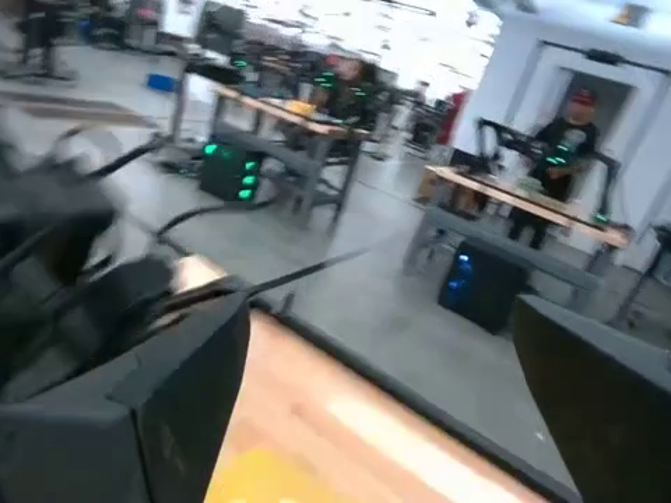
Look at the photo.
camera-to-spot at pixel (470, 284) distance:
2.99 m
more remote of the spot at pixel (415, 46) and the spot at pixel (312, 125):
the spot at pixel (415, 46)
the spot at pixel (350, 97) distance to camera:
3.36 m
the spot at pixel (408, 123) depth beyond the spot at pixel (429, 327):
2.14 m
